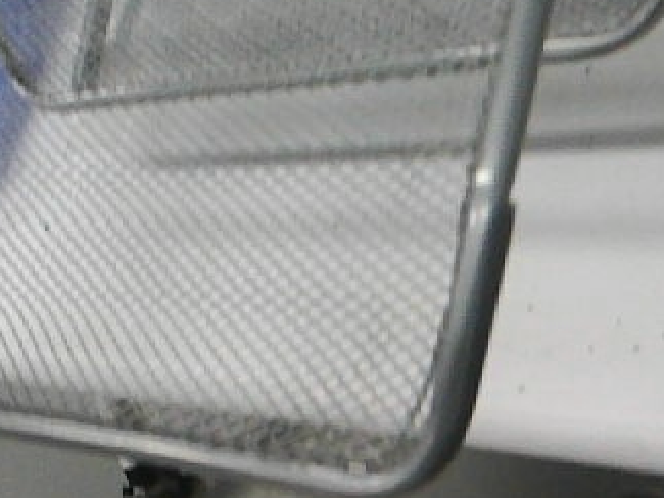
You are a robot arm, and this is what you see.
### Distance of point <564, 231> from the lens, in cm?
27.1 centimeters

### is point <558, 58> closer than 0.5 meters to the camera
yes

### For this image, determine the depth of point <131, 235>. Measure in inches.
14.8 inches

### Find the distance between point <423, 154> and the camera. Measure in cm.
30.8 centimeters

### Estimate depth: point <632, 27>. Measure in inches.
9.0 inches

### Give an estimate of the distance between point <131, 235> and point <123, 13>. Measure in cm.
10.1 centimeters

